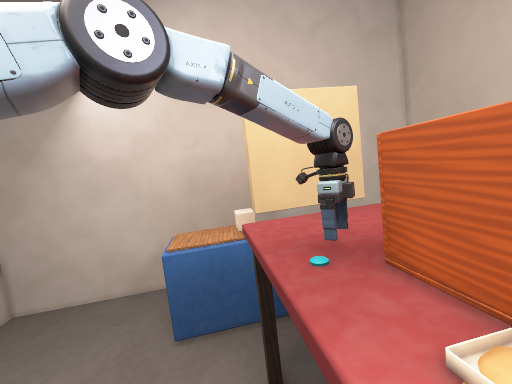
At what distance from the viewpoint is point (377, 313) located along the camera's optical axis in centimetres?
36.3

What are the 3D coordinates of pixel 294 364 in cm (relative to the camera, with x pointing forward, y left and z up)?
(120.5, -19.2, -86.0)

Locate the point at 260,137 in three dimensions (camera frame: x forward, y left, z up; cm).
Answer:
(125.4, -2.3, 28.3)

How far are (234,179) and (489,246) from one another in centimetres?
201.8

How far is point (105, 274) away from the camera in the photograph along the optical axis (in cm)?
210.9

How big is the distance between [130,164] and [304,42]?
1957 millimetres

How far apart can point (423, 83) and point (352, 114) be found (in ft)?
5.130

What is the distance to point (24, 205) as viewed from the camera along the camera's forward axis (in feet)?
6.417

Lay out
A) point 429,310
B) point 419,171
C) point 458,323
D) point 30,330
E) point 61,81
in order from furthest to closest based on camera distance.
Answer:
1. point 30,330
2. point 419,171
3. point 429,310
4. point 458,323
5. point 61,81

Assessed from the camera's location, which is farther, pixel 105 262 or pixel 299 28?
pixel 299 28

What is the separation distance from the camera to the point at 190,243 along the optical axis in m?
1.520

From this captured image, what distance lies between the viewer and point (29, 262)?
199.1 centimetres

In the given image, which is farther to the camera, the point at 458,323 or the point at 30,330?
the point at 30,330

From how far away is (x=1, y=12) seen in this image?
0.744 ft

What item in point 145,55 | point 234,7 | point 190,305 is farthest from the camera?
point 234,7

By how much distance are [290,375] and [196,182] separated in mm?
1589

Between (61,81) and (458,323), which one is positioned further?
(458,323)

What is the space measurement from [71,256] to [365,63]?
3260 mm

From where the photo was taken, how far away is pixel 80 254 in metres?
2.060

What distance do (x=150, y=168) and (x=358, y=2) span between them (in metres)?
2.555

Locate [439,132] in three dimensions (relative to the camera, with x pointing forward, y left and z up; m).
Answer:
(0.368, -0.279, 0.091)

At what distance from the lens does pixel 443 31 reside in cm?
206.7

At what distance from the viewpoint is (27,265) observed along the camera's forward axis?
1.990 metres
